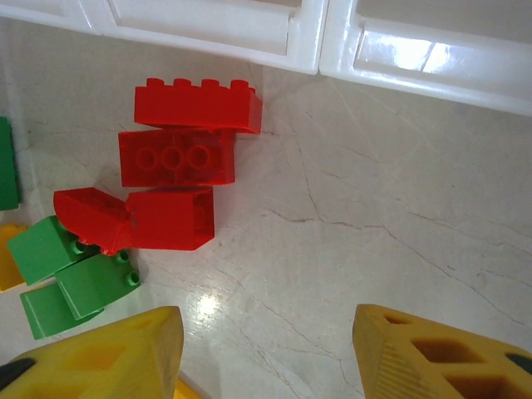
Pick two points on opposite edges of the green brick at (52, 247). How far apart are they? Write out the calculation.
True span ≈ 3.1 cm
Edge pixels: (40, 222), (63, 268)
Span in pixels = √((63 − 40)² + (268 − 222)²) = 51 px
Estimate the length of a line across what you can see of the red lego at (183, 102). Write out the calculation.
True span ≈ 6.7 cm
Edge pixels: (134, 100), (261, 107)
Span in pixels = √((261 − 134)² + (107 − 100)²) = 127 px
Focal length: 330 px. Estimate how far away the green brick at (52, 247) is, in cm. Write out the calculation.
Distance = focal length × true span ÷ span in pixels = 330 × 3.1 ÷ 51 = 20.1 cm
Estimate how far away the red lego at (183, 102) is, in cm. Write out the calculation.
Distance = focal length × true span ÷ span in pixels = 330 × 6.7 ÷ 127 = 17.4 cm
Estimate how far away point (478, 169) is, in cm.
17.1
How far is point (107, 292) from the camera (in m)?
0.202
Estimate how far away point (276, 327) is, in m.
0.205
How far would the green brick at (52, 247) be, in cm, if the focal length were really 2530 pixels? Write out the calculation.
Distance = focal length × true span ÷ span in pixels = 2530 × 3.1 ÷ 51 = 153.8 cm
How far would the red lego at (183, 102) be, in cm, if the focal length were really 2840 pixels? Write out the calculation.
Distance = focal length × true span ÷ span in pixels = 2840 × 6.7 ÷ 127 = 149.8 cm
